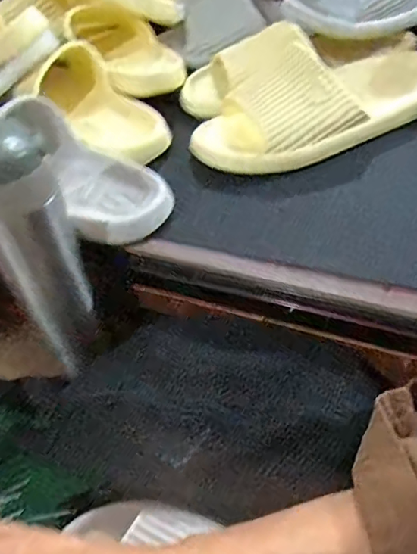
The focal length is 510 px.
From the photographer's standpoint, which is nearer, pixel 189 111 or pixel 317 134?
pixel 317 134

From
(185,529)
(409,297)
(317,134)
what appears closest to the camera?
(185,529)

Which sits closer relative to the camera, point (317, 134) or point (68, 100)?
point (317, 134)

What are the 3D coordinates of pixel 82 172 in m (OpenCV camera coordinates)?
(-0.117, -0.097, 0.496)

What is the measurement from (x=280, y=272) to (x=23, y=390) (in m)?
0.259

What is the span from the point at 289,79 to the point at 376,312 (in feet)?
0.772

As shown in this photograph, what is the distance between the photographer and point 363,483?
281 millimetres

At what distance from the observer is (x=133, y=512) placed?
0.360 m

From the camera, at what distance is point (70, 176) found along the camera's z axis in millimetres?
505

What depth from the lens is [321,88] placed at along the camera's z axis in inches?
18.02

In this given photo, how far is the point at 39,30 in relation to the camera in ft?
1.789

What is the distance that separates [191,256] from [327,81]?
20.0cm

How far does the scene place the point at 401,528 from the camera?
0.255 meters

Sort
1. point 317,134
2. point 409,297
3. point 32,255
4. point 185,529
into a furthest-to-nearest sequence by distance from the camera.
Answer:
point 317,134
point 32,255
point 409,297
point 185,529

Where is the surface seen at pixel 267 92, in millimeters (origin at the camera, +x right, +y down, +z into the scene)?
(56, -171, 483)

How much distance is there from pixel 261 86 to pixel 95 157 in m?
0.169

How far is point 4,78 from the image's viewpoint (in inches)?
21.87

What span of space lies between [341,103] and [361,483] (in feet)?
1.066

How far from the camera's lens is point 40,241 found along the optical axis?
1.298 ft

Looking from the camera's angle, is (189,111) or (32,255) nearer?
(32,255)

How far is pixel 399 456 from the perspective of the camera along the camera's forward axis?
11.09 inches

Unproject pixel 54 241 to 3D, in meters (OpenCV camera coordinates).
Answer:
(-0.117, -0.026, 0.406)

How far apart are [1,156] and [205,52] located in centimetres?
39.0
